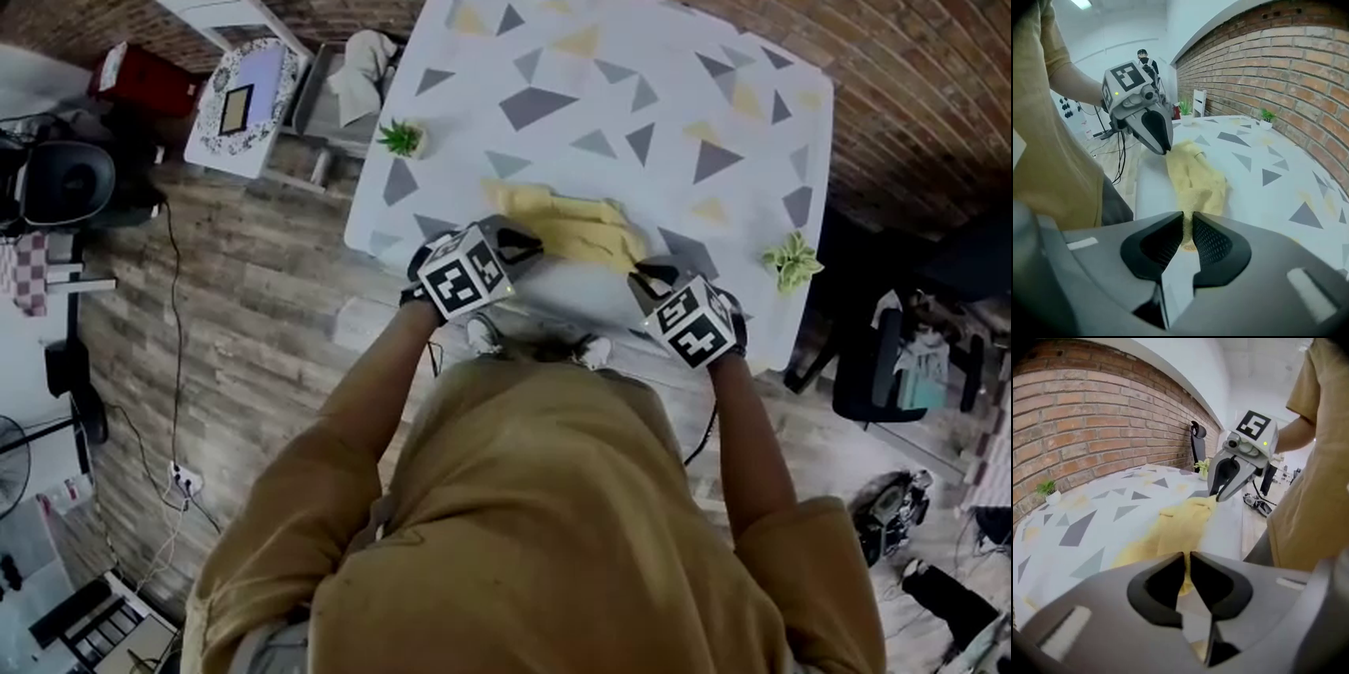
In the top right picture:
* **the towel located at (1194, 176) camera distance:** 7 inches.
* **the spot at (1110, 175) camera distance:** 50 inches.
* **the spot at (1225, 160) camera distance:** 9 inches.
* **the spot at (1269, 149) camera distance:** 10 inches.
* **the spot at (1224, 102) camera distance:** 26 inches.
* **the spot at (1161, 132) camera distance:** 9 inches.
